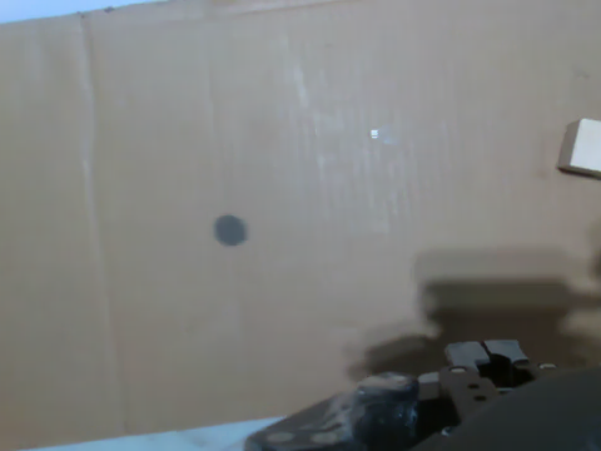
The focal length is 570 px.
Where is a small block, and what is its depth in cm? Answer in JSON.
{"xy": [592, 148], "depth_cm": 32.9}
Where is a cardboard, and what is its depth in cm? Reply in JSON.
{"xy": [353, 120], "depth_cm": 34.7}
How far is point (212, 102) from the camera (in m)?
0.343
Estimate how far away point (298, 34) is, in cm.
34.4
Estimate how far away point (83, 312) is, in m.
0.344
